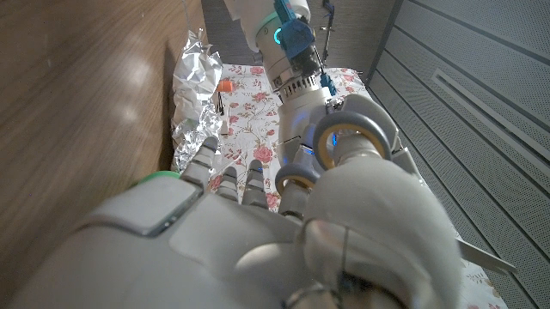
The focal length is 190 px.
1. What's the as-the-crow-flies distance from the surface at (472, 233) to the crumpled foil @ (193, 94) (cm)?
174 cm
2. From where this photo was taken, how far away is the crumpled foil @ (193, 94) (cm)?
36 cm
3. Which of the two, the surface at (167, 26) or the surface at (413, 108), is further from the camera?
the surface at (413, 108)
